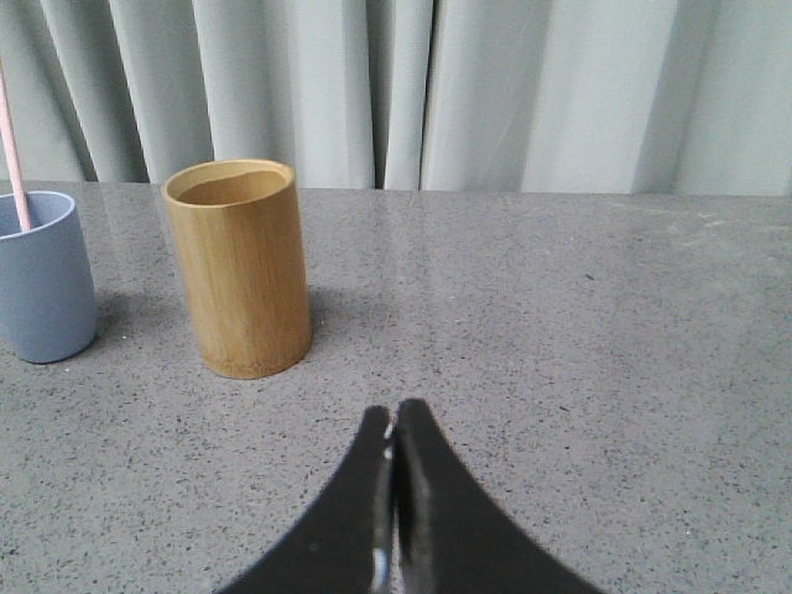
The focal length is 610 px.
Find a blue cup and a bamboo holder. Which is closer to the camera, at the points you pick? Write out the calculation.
Blue cup: at (47, 306), depth ≈ 40.6 cm
Bamboo holder: at (232, 209), depth ≈ 34.8 cm
Compare the depths: 34.8 < 40.6
Closer: bamboo holder
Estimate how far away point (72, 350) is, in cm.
43.7
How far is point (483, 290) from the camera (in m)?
0.511
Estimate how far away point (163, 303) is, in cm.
50.1
